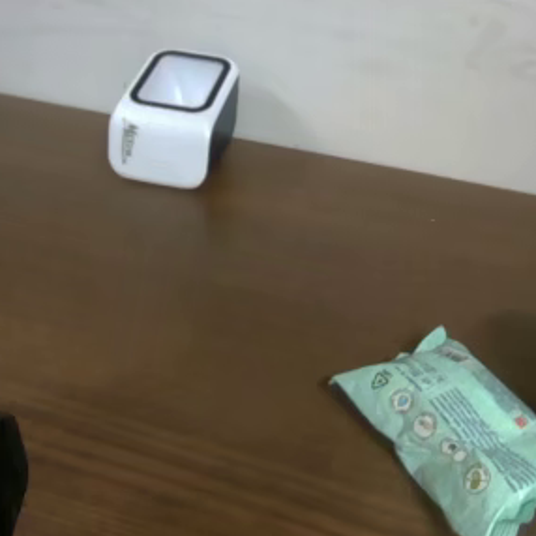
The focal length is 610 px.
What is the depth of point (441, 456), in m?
0.275
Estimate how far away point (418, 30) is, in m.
0.564
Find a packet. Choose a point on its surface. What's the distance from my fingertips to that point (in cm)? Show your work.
Where the fingertips would meet: at (325, 448), depth ≈ 9.5 cm
Packet: at (488, 460), depth ≈ 26.3 cm
Forward = object depth - fingertip depth = 26.3 - 9.5 = 16.8 cm
Right of the fingertips ≈ 7.1 cm
Down from the fingertips ≈ 6.8 cm
Straight-line distance = √(forward² + right² + down²) = √(16.8² + 7.1² + 6.8²) = 19.5 cm
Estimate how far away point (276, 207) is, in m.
0.523
